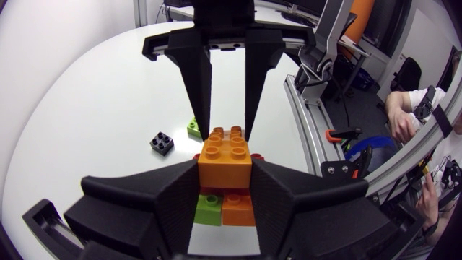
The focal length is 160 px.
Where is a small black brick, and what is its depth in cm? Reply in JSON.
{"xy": [162, 141], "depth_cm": 27.8}
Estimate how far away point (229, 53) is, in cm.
54.9
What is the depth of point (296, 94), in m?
0.375
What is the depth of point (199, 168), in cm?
9.5
